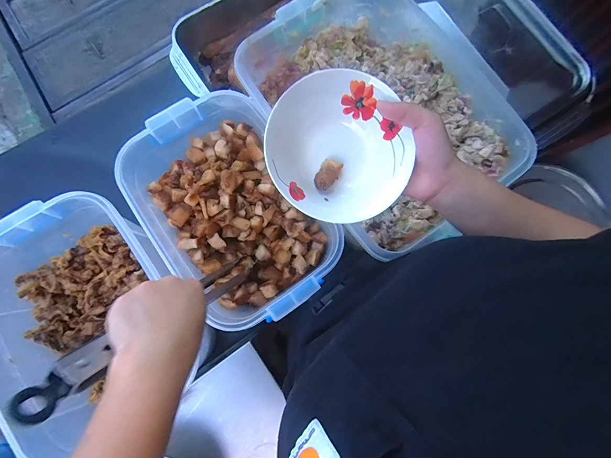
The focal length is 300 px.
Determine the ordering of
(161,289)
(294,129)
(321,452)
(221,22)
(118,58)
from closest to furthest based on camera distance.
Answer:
(321,452), (161,289), (294,129), (221,22), (118,58)

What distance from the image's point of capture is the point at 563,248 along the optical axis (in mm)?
207

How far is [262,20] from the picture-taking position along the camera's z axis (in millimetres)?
682

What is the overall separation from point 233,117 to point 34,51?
1.771 metres

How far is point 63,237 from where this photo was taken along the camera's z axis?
0.494 metres

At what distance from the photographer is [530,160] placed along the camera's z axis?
417 millimetres

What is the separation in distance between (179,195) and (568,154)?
1.187 meters

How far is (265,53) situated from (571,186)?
41.07 inches

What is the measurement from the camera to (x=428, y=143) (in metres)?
0.282

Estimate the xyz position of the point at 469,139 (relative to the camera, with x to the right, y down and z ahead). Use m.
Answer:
(0.264, -0.145, 0.481)

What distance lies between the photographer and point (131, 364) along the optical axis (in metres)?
0.211

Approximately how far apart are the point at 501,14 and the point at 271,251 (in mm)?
613

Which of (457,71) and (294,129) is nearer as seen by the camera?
(294,129)

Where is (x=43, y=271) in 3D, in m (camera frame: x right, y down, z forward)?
(-0.445, 0.073, 0.508)

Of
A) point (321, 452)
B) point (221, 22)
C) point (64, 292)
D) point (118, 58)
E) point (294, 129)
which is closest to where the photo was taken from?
point (321, 452)

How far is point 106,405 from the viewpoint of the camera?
0.194 m

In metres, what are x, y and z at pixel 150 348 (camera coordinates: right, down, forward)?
(-0.114, 0.088, 0.219)

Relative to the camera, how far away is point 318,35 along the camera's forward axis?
0.517 m

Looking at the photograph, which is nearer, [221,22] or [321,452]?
[321,452]

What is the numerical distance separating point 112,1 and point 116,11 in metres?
0.067

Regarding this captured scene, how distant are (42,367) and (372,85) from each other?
60.1 centimetres

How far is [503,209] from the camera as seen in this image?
30.3 cm

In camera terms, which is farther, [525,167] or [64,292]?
[64,292]
